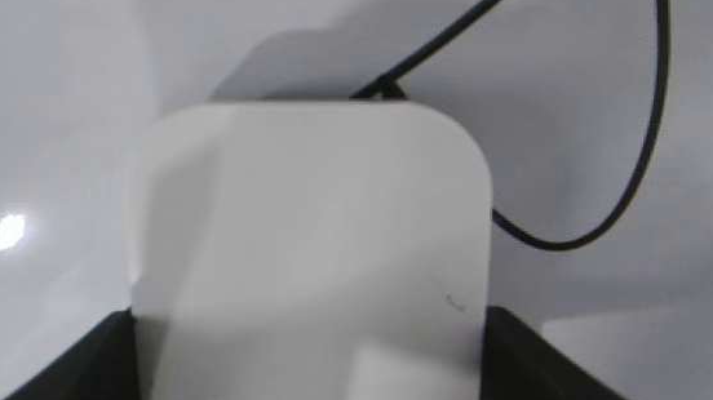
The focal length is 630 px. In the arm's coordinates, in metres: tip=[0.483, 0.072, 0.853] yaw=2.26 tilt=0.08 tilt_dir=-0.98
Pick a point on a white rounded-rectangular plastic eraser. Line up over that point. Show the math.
White rounded-rectangular plastic eraser: pixel (315, 305)
Where the gripper would land: (304, 349)
Error right in the image ≈ 0.003 m
Error up in the image ≈ 0.014 m
Image right, in the arm's axes = (cos(yaw), sin(yaw)) = (cos(2.26), sin(2.26)) = (-0.636, 0.772)
Image up, in the arm's axes = (-sin(yaw), cos(yaw)) = (-0.772, -0.636)
Move = error right × image right + error up × image up = 0.003 × (-0.636, 0.772) + 0.014 × (-0.772, -0.636) = (-0.013, -0.007) m
Target = tip + move = (0.483, 0.072) + (-0.013, -0.007) = (0.470, 0.065) m
Distance to move = √((-0.013)² + (-0.007)²) = 0.015 m
Already lined up (within 0.02 m)? 0.015 < 0.02, so yes
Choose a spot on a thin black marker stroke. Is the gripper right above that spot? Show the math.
Thin black marker stroke: pixel (637, 180)
Where the gripper would land: (304, 349)
Error right in the image ≈ 0.068 m
Error up in the image ≈ 0.026 m
Image right, in the arm's axes = (cos(yaw), sin(yaw)) = (cos(2.26), sin(2.26)) = (-0.636, 0.772)
Image up, in the arm's axes = (-sin(yaw), cos(yaw)) = (-0.772, -0.636)
Move = error right × image right + error up × image up = 0.068 × (-0.636, 0.772) + 0.026 × (-0.772, -0.636) = (-0.063, 0.036) m
Target = tip + move = (0.483, 0.072) + (-0.063, 0.036) = (0.420, 0.108) m
Distance to move = √((-0.063)² + 0.036²) = 0.073 m
Lined up (within 0.02 m)? 0.073 ≥ 0.02, so no
